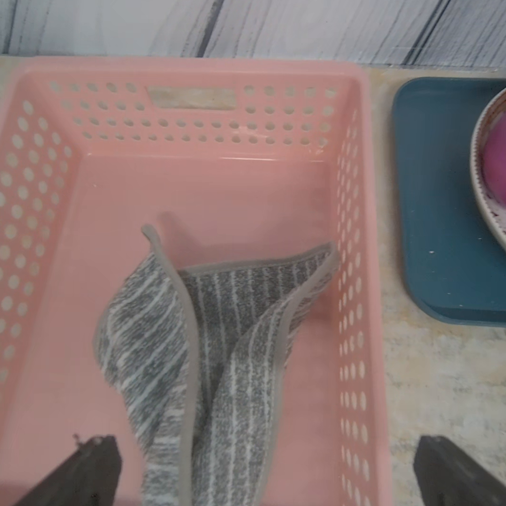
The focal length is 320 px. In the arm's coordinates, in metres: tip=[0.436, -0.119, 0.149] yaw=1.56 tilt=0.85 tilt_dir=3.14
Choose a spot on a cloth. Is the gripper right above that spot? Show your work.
Cloth: at (195, 333)
Where the gripper would land: (254, 413)
Offset right in the picture ≈ -0.036 m
Offset up in the picture ≈ 0.044 m
Picture right, in the arm's axes = (cos(yaw), sin(yaw)) = (cos(1.56), sin(1.56)) = (0.011, 1.000)
Picture up, in the arm's axes = (-sin(yaw), cos(yaw)) = (-1.000, 0.011)
Move = offset right * picture right + offset up * picture up = -0.036 * (0.011, 1.000) + 0.044 * (-1.000, 0.011) = (-0.044, -0.036) m
Goal = tip + move = (0.436, -0.119) + (-0.044, -0.036) = (0.392, -0.155) m
Distance to move = sqrt((-0.044)^2 + (-0.036)^2) = 0.057 m
Lined up (within 0.02 m)? 0.057 >= 0.02, so no
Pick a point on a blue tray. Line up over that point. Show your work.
Blue tray: at (467, 284)
Where the gripper would land: (254, 413)
Offset right in the picture ≈ 0.163 m
Offset up in the picture ≈ 0.084 m
Picture right, in the arm's axes = (cos(yaw), sin(yaw)) = (cos(1.56), sin(1.56)) = (0.011, 1.000)
Picture up, in the arm's axes = (-sin(yaw), cos(yaw)) = (-1.000, 0.011)
Move = offset right * picture right + offset up * picture up = 0.163 * (0.011, 1.000) + 0.084 * (-1.000, 0.011) = (-0.082, 0.164) m
Goal = tip + move = (0.436, -0.119) + (-0.082, 0.164) = (0.354, 0.045) m
Distance to move = sqrt((-0.082)^2 + 0.164^2) = 0.183 m
Lined up to begin with (within 0.02 m)? 0.183 >= 0.02, so no
